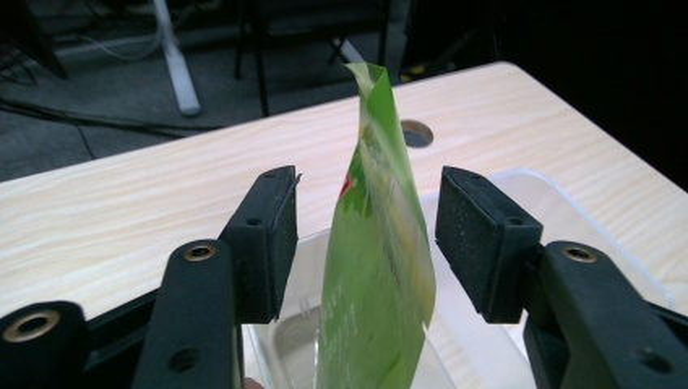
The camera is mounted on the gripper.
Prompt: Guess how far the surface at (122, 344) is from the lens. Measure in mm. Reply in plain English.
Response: The distance between the lens and the surface at (122, 344) is 64 millimetres.

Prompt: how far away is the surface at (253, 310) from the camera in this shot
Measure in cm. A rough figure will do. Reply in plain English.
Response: The z-distance from the camera to the surface at (253, 310) is 8 centimetres.

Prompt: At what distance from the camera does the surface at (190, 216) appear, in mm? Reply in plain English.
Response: Relative to the camera, the surface at (190, 216) sits at a depth of 314 millimetres.

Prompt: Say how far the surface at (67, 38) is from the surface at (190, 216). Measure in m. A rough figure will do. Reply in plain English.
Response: The surface at (67, 38) and the surface at (190, 216) are 1.77 metres apart.

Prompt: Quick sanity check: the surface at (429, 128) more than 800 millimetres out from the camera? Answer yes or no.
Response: no

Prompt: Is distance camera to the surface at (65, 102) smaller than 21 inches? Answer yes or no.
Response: no

